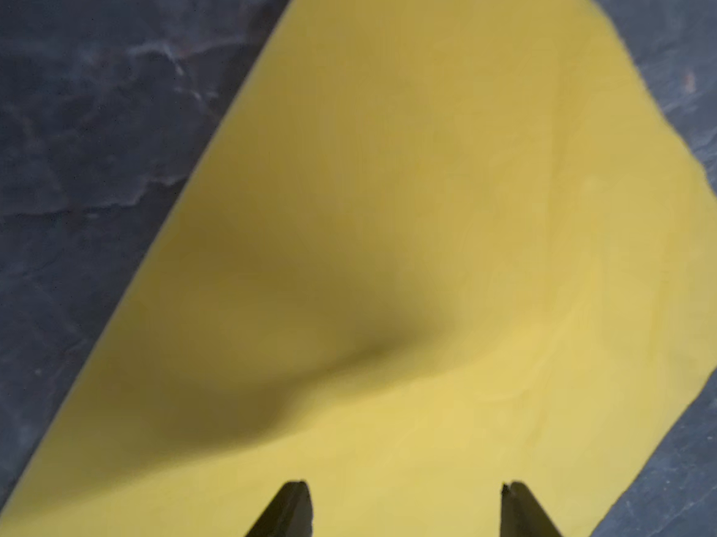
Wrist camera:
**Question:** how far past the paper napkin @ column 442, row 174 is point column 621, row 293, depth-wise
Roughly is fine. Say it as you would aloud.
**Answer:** Twenty-eight millimetres.

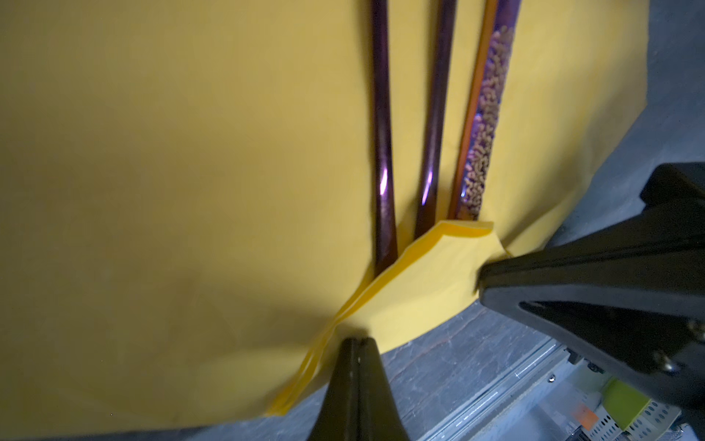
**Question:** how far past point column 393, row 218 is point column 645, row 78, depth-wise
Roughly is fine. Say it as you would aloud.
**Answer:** Forty-four millimetres.

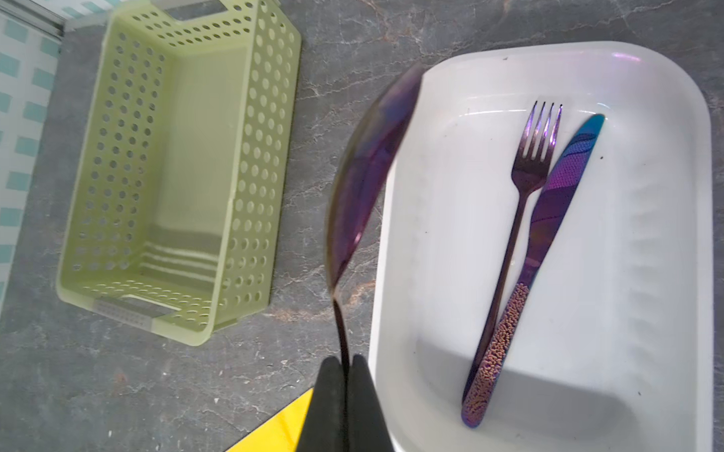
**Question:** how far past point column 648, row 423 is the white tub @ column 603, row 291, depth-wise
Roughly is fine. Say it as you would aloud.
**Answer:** Thirty-one millimetres.

